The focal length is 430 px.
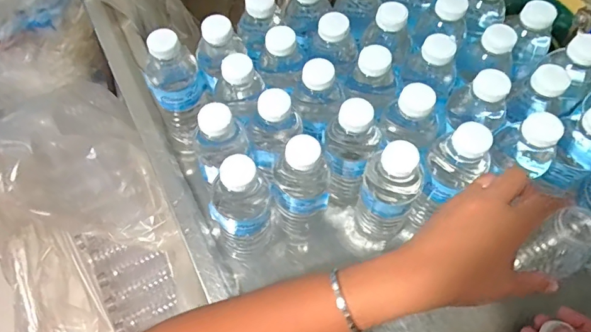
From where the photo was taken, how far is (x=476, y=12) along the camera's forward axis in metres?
0.487

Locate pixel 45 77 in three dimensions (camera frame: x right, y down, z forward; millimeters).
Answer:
(-692, -247, 1172)

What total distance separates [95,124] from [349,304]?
771mm

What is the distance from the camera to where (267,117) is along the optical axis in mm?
405

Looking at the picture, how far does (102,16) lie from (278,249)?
18.76 inches

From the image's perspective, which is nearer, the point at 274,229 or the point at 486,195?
the point at 486,195

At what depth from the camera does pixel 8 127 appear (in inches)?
27.84

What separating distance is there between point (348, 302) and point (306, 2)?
0.318 m

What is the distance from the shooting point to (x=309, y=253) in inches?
20.57

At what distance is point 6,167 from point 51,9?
0.650 m

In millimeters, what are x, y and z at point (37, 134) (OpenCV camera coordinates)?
(-475, -57, 778)

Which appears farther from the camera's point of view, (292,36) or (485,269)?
(292,36)

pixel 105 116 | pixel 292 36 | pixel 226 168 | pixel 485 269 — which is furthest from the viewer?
pixel 105 116

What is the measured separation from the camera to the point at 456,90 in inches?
17.98

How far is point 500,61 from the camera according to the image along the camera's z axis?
45.4 centimetres

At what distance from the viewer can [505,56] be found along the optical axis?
0.453 meters

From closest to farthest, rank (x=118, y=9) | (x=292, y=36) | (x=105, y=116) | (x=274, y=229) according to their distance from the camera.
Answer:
(x=292, y=36) < (x=274, y=229) < (x=118, y=9) < (x=105, y=116)

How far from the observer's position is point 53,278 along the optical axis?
0.839 metres

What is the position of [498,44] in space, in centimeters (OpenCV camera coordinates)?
(20.0, -11.9, 43.2)

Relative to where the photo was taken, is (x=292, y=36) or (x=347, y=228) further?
(x=347, y=228)

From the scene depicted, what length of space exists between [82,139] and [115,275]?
0.318 meters

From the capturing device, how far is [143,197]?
37.16 inches

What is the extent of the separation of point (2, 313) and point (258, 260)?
1.314 m
